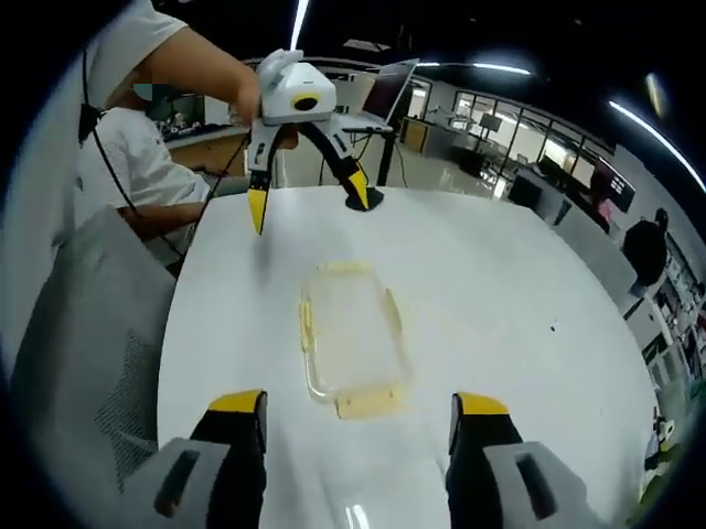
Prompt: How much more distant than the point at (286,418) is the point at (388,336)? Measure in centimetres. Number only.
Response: 7.9

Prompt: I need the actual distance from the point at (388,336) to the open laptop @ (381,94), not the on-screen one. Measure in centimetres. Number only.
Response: 74.4

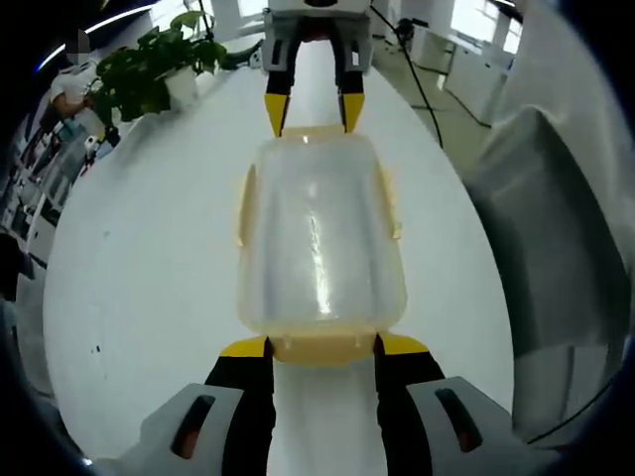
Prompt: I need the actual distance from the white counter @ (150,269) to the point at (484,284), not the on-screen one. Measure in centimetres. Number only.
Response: 41.3

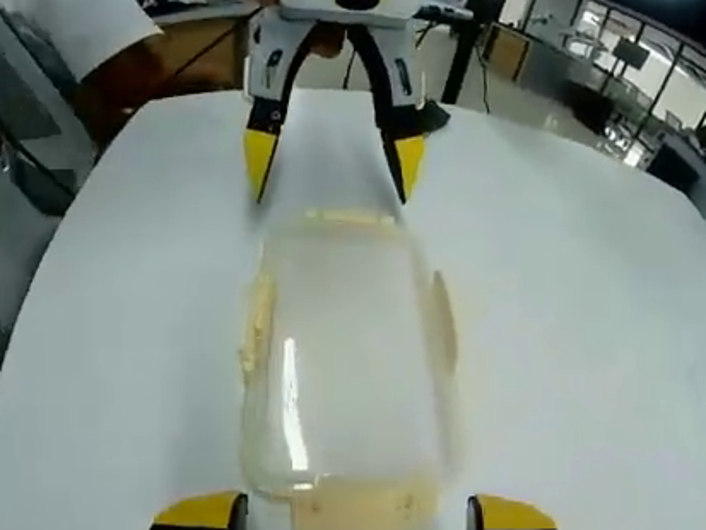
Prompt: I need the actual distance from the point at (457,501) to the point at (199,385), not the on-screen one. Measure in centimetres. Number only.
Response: 14.4

